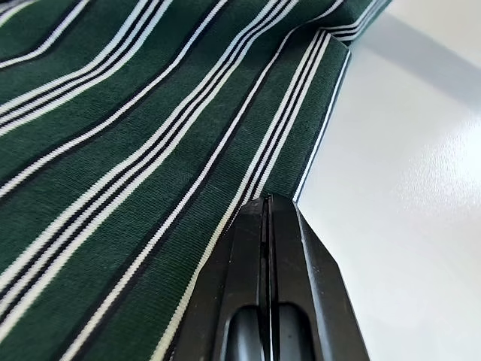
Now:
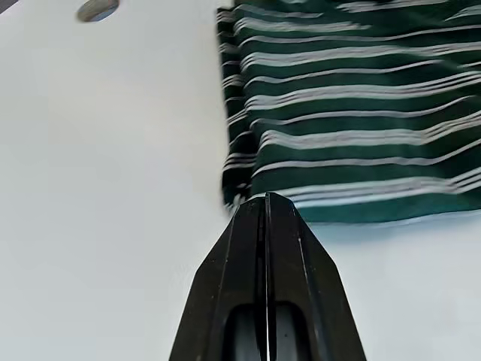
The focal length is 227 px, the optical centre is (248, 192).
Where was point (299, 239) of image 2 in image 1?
on the gripper
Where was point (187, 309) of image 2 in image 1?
on the gripper
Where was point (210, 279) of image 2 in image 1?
on the gripper
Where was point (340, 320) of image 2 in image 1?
on the gripper
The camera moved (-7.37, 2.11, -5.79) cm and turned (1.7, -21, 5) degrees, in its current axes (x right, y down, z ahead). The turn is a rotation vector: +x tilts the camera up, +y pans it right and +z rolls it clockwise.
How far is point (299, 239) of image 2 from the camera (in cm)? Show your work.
Same point in image 1: it moves with the camera, so can't triangulate
Depth by eye ≈ 6.6 cm
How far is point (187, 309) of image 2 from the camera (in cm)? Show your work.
Same point in image 1: it moves with the camera, so can't triangulate
Depth by eye ≈ 5.5 cm
